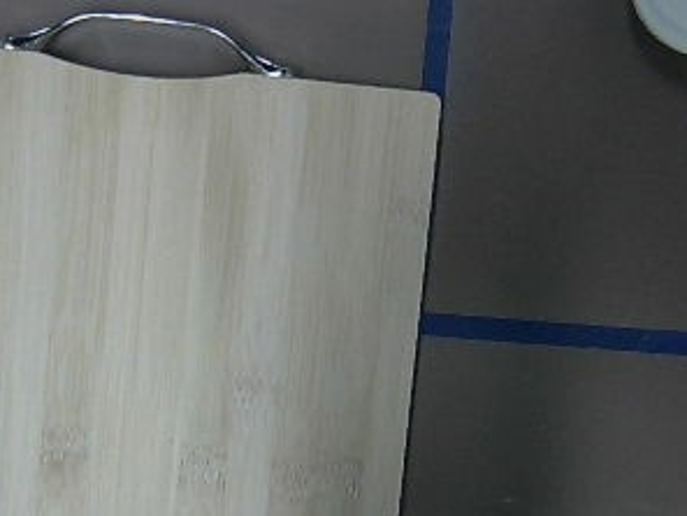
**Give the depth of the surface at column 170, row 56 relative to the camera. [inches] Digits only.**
17.3

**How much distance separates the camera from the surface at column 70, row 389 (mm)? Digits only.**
435

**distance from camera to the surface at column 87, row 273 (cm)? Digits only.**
43.4

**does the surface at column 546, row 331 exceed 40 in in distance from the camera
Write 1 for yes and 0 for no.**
0

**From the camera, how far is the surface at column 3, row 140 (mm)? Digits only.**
430

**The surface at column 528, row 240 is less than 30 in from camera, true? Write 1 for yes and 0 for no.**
1

